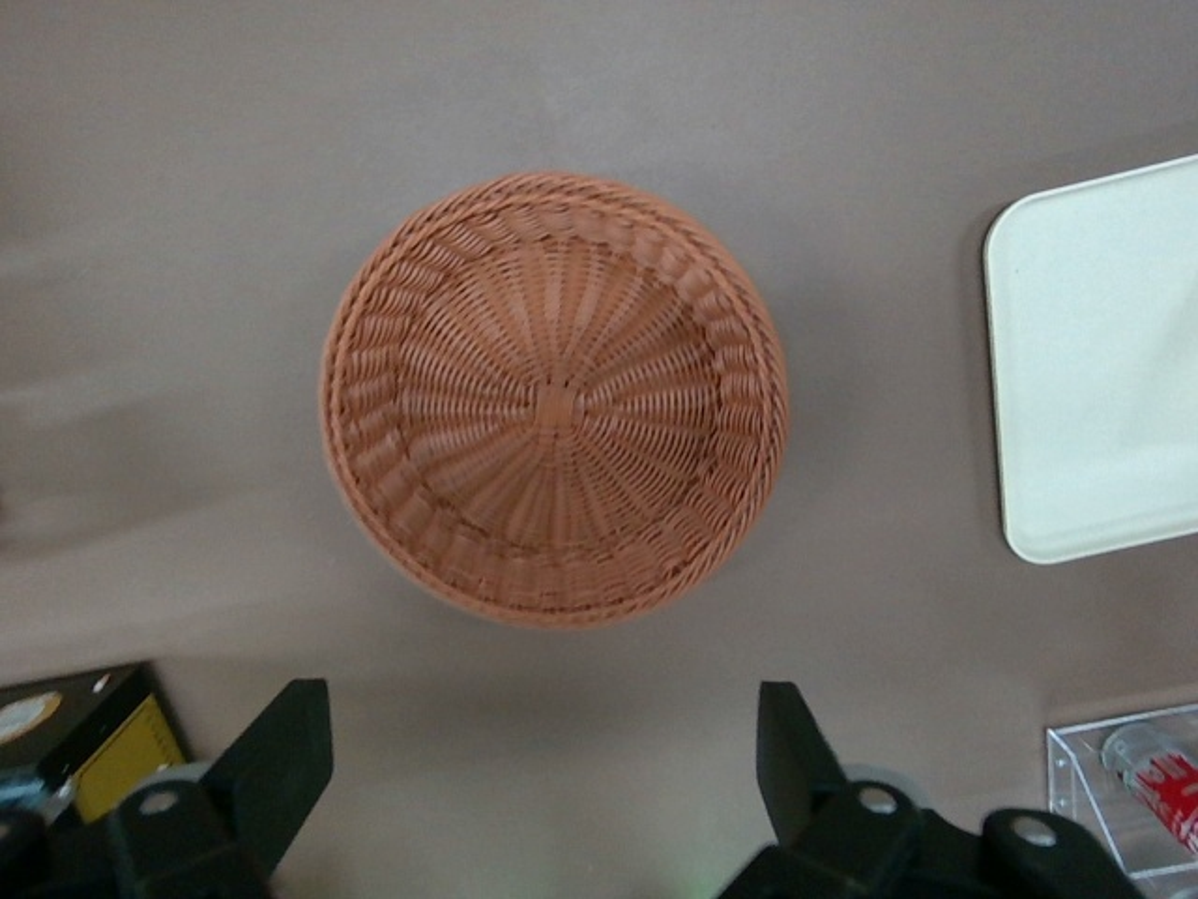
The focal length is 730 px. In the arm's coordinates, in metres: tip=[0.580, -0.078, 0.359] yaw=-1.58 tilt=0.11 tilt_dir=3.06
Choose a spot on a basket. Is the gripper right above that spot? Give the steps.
Basket: pixel (556, 397)
Where the gripper would land: (586, 396)
Error right in the picture ≈ -0.021 m
Error up in the picture ≈ -0.001 m
Picture right, in the arm's axes = (cos(yaw), sin(yaw)) = (cos(-1.58), sin(-1.58)) = (-0.009, -1.000)
Picture up, in the arm's axes = (-sin(yaw), cos(yaw)) = (1.000, -0.009)
Move = error right · picture right + error up · picture up = -0.021 · (-0.009, -1.000) + (-0.001) · (1.000, -0.009) = (-0.001, 0.021) m
Goal = tip + move = (0.580, -0.078) + (-0.001, 0.021) = (0.579, -0.057) m
Length of the move = √((-0.001)² + 0.021²) = 0.021 m
Lined up (within 0.02 m)? 0.021 ≥ 0.02, so no
